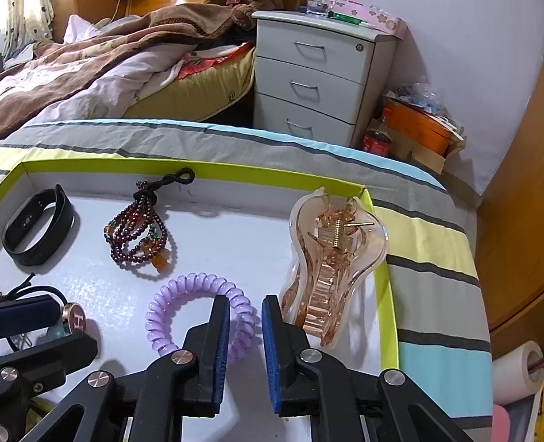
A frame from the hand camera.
Of point (194,22) and point (27,276), the shallower in depth is point (27,276).
Point (388,212) appears at a camera distance of 19.8 centimetres.
Of point (419,370) and point (40,178), the one sitting further away is point (40,178).
The estimated distance from point (388,212) to point (419,370) is 11.8 centimetres.
From point (19,307) to point (194,22) it is 103.2 centimetres.
Relative to the camera, point (56,165) sits at a depth of 16.1 centimetres.
Relative to the camera, point (19,307) sits at a depth of 8.1 centimetres.
